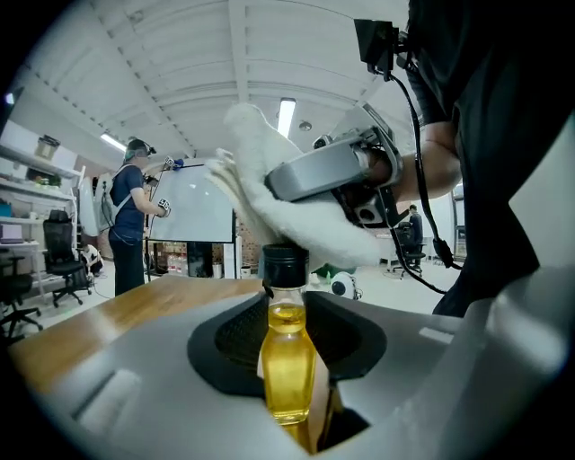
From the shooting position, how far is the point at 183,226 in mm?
1282

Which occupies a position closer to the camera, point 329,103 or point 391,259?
point 329,103

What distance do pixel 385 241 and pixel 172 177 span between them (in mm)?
4486

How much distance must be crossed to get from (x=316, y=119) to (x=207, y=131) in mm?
2137

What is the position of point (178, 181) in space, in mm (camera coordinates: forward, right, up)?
(1306, -1288, 554)

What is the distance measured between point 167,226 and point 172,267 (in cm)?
154.7

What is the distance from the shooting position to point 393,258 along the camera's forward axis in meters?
2.902

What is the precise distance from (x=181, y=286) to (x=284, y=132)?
2287mm

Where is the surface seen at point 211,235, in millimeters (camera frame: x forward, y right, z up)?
(1304, -788, -84)

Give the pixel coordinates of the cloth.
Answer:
(250, 163)

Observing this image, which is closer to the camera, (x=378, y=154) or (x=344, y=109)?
(x=378, y=154)

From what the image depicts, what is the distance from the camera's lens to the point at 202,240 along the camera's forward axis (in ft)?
4.234

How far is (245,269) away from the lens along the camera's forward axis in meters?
2.555

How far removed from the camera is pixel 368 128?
0.106m

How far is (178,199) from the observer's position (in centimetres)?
129.6

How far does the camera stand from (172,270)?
2.180m

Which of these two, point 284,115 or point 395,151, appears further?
point 284,115

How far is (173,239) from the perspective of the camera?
1258 mm
